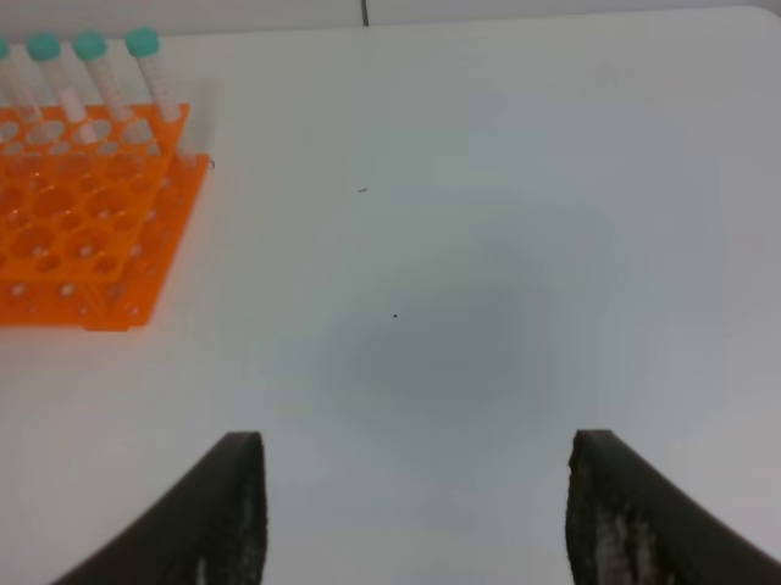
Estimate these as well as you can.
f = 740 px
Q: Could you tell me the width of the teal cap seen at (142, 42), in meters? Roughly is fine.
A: Close to 0.02 meters.
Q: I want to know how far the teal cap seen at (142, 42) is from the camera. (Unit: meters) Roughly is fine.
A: 0.49 meters, roughly.
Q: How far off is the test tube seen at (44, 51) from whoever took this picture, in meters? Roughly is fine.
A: It's roughly 0.50 meters from the lens.
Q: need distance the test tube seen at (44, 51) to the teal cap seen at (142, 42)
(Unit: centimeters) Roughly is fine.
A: My estimate is 7 centimeters.
